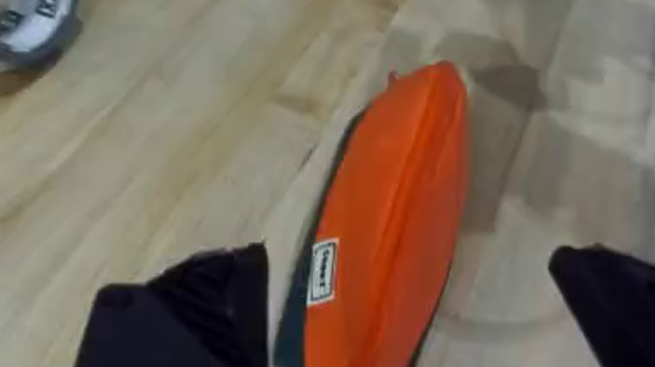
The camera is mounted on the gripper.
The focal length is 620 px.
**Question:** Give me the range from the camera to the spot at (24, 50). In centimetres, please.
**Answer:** 40.6 cm

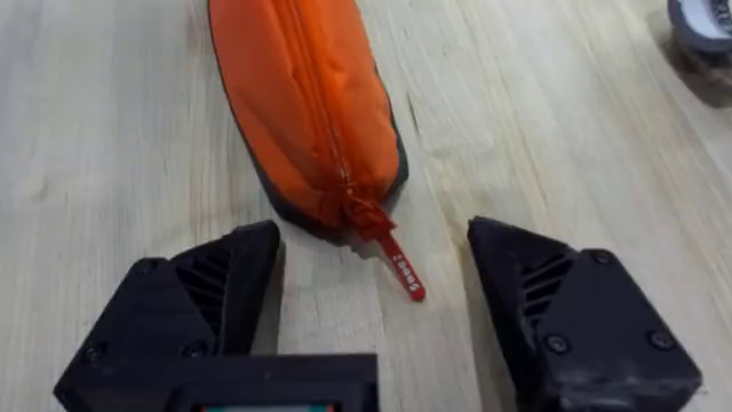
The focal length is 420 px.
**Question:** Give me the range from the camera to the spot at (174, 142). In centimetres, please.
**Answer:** 24.3 cm

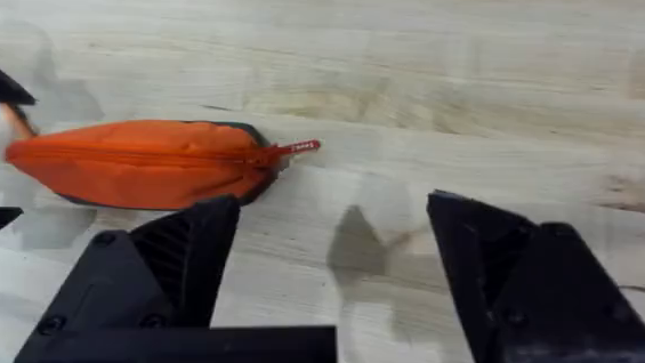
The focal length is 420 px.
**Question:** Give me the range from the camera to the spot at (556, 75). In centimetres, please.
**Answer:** 34.7 cm

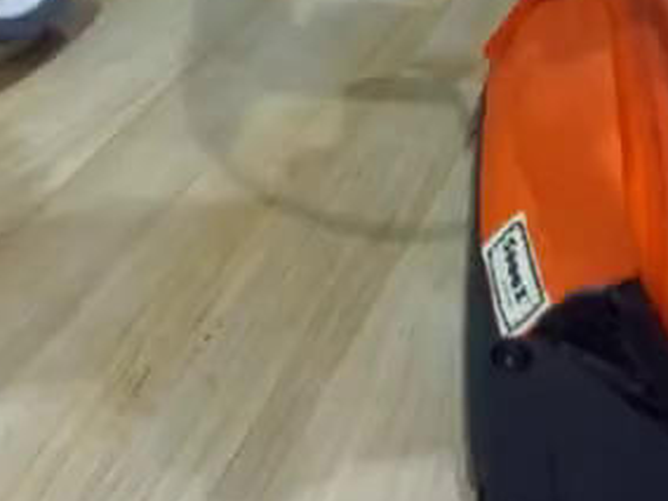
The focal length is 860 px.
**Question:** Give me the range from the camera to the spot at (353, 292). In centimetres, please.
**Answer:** 30.3 cm

